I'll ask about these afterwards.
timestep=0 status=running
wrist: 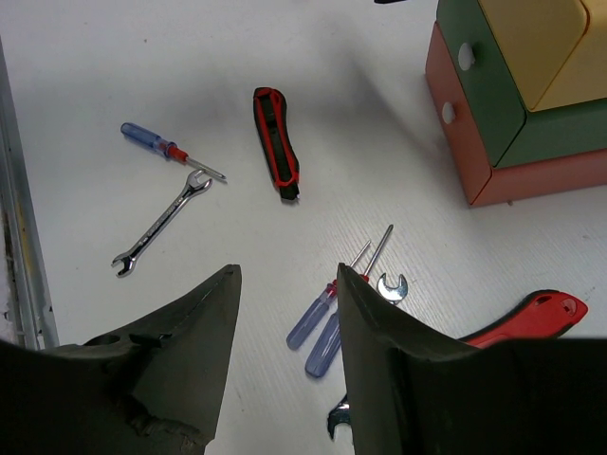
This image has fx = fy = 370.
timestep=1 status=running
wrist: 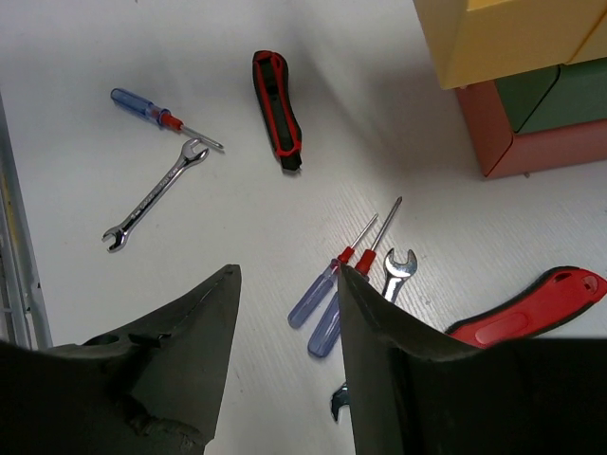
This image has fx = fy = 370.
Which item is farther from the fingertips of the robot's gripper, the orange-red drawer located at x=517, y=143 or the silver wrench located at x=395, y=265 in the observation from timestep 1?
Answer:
the orange-red drawer
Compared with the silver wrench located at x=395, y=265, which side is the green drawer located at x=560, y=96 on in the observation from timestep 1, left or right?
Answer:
right
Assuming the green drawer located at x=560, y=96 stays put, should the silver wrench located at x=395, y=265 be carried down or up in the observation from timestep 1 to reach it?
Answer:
up
